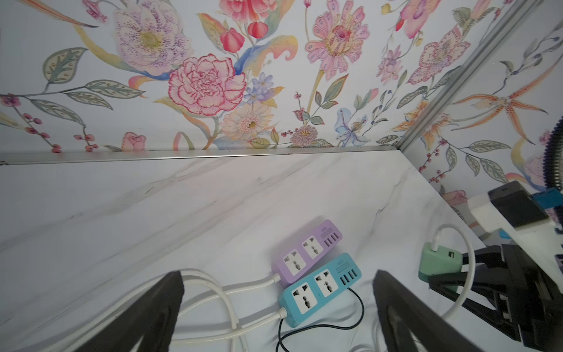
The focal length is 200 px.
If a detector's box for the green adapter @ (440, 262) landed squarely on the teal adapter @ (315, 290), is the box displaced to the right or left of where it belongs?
left
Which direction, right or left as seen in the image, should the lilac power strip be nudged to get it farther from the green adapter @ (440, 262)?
left
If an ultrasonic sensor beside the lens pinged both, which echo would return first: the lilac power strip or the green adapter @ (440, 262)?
the green adapter
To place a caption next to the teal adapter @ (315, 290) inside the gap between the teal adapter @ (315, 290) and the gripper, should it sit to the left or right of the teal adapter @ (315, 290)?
left
